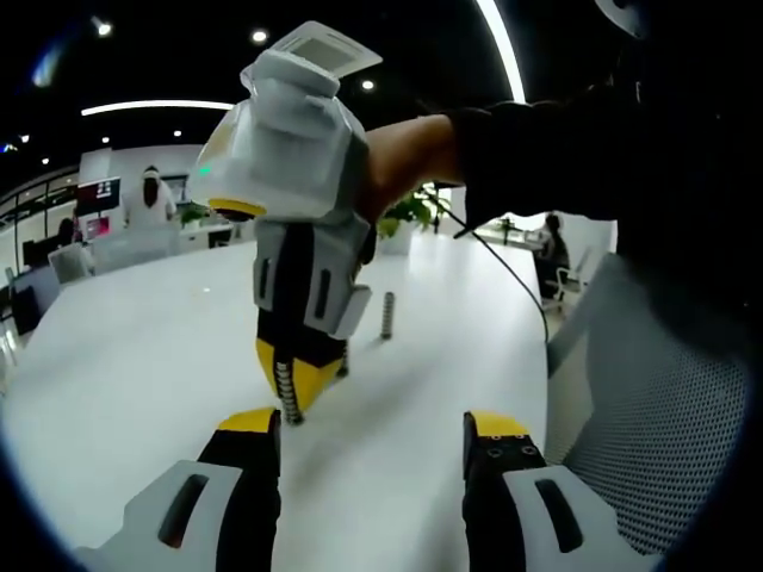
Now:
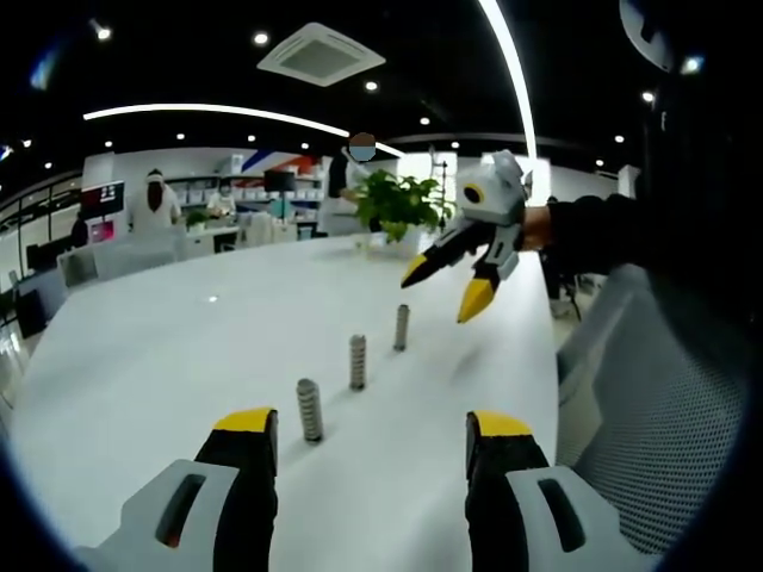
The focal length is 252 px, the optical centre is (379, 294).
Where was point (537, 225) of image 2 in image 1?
moved
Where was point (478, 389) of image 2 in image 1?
[467, 381]
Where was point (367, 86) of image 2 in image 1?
[364, 85]
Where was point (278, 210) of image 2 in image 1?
hidden
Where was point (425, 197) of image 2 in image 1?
[417, 193]
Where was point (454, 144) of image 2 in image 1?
hidden
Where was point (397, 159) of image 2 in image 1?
hidden
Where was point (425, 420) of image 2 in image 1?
[410, 408]
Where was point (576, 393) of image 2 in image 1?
[564, 387]
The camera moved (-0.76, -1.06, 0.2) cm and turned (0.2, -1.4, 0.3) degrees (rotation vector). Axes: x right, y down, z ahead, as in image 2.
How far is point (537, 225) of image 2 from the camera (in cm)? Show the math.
Match in image 1: it moved, so can't triangulate
Depth by eye ≈ 26.5 cm
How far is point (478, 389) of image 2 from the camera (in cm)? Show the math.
Match in image 1: (467, 381)
Lens distortion: too large to triangulate
Depth by eye ≈ 24.0 cm
